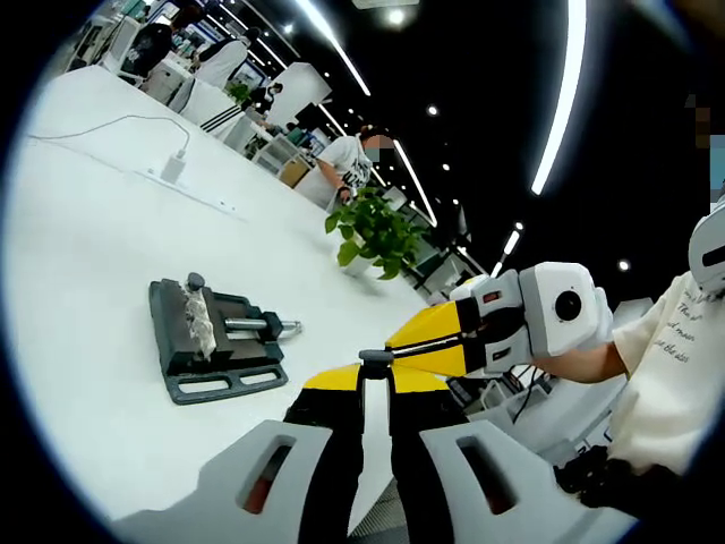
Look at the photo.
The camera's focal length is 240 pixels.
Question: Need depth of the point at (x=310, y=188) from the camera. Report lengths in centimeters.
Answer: 158.4 cm

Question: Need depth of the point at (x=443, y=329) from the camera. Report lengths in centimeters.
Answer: 13.2 cm

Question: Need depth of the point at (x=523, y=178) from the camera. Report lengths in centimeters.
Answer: 302.1 cm

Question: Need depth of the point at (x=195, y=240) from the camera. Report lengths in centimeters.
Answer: 29.8 cm

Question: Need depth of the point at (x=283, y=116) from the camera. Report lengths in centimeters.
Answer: 427.9 cm

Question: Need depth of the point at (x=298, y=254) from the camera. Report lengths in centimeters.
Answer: 61.9 cm

